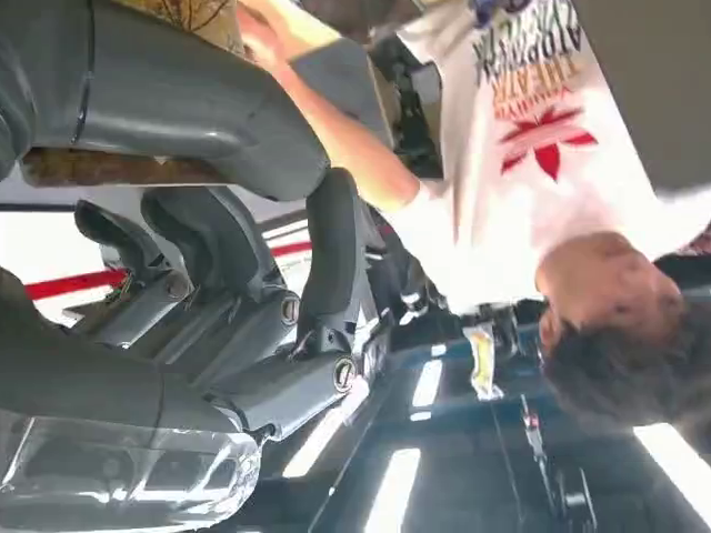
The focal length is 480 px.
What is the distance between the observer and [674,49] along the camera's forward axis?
8.42 inches

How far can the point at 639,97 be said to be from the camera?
0.213 m

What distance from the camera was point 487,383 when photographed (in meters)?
1.919

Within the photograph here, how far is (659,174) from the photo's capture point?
20.2 centimetres

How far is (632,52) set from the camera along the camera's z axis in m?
0.218

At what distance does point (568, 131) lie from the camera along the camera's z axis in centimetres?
69.7

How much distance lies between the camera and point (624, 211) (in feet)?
2.256

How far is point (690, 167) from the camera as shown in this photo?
199mm
